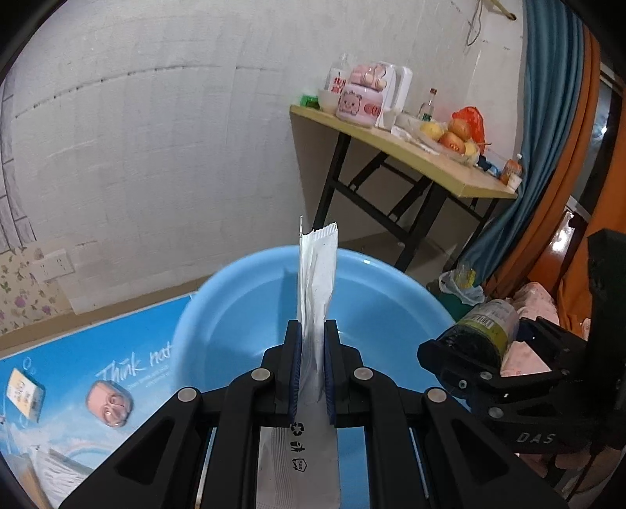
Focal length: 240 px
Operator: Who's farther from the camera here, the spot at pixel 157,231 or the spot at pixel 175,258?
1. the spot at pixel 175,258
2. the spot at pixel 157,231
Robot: 1
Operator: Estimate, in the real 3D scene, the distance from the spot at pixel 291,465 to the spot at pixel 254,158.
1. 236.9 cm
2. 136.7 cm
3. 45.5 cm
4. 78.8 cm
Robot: 4
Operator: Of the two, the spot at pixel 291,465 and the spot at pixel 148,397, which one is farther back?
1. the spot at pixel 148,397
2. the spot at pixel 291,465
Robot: 1
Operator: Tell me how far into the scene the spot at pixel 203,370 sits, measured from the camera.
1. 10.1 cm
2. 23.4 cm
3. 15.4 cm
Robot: 3
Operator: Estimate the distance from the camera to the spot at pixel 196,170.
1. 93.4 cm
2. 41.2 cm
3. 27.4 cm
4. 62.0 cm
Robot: 4
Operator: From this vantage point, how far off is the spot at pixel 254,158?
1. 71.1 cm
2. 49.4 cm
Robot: 1
